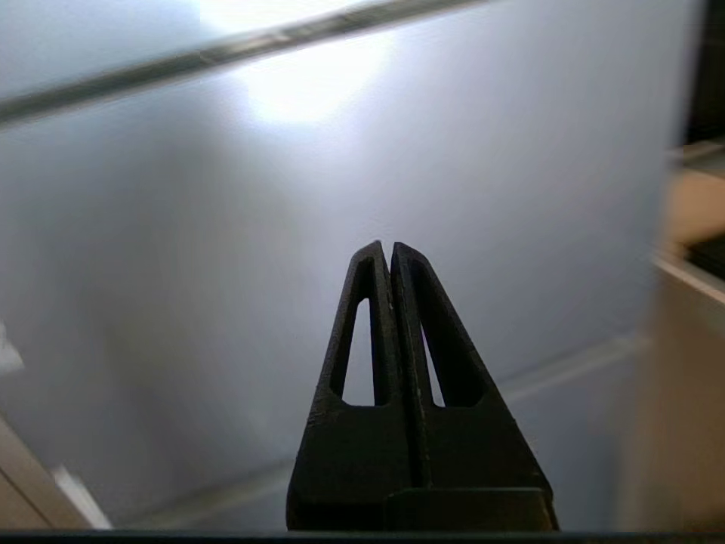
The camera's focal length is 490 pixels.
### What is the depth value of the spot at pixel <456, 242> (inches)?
17.7 inches.

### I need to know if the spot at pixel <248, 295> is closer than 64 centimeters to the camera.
Yep.

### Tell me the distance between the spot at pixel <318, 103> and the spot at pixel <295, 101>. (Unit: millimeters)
17 millimeters.

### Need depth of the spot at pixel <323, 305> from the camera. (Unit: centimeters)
44.0 centimeters.

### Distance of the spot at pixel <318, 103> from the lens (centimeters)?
35.9 centimeters.

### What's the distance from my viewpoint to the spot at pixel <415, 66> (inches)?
14.4 inches.

